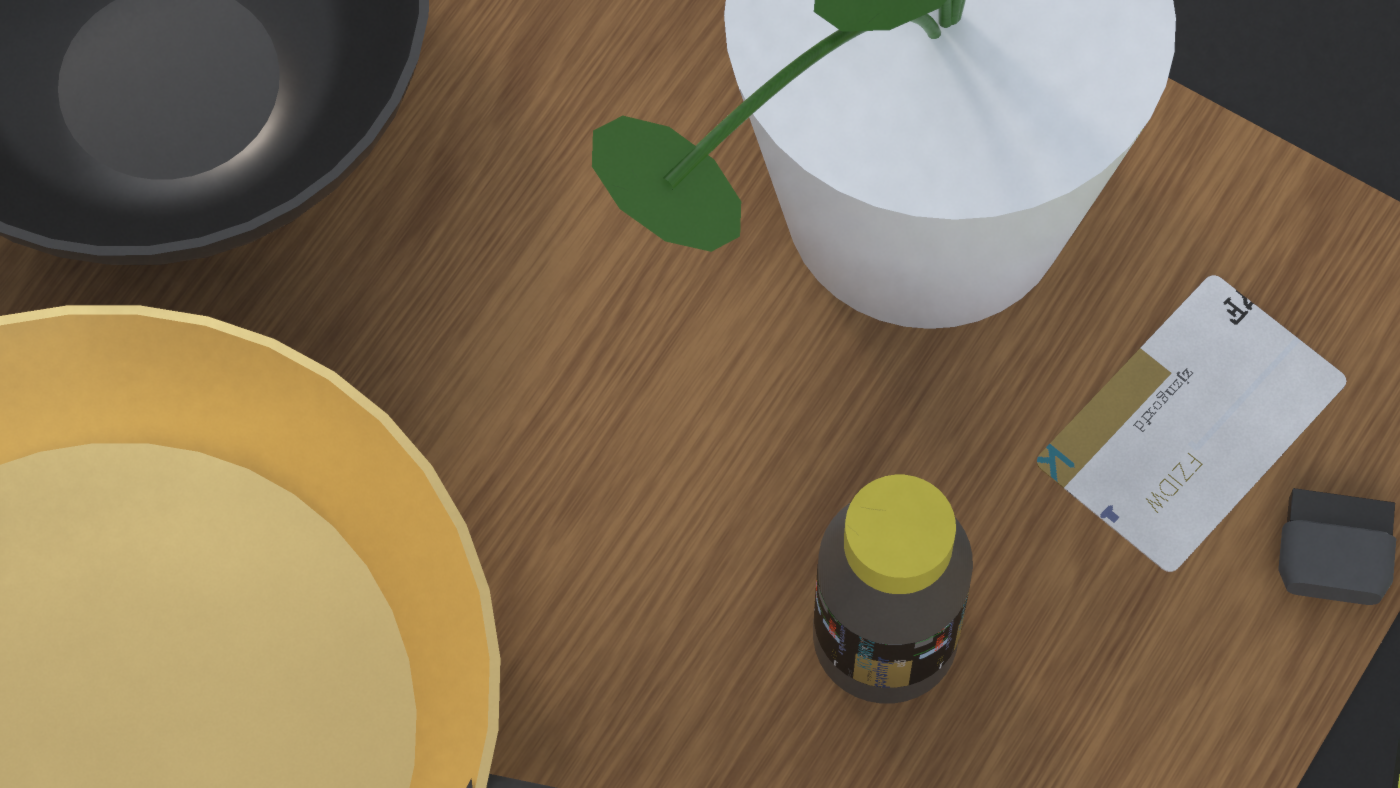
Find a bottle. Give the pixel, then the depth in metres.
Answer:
(891,590), 0.906 metres

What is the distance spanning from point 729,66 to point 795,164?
0.477 feet

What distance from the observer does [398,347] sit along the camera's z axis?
102.2cm

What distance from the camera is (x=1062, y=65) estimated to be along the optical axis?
0.930m

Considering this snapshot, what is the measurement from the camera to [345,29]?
1.051 metres

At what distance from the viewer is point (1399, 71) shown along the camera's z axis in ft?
3.479

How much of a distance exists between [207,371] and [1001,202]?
0.244 m

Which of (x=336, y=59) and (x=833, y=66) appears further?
(x=336, y=59)

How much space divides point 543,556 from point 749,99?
200 mm

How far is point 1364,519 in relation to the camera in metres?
0.987

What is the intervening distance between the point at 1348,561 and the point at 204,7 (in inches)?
15.70

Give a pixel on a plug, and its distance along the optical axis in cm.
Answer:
[1338, 547], 98.1 cm

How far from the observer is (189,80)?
105.4 cm

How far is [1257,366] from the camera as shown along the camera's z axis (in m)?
1.017

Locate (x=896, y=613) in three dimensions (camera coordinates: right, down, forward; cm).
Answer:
(5.4, 6.0, 91.4)

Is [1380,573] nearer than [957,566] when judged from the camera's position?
No

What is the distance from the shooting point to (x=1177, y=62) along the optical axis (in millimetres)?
1062

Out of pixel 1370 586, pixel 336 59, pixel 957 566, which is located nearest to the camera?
pixel 957 566

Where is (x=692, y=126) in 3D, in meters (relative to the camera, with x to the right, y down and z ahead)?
(-0.002, -0.084, 1.051)
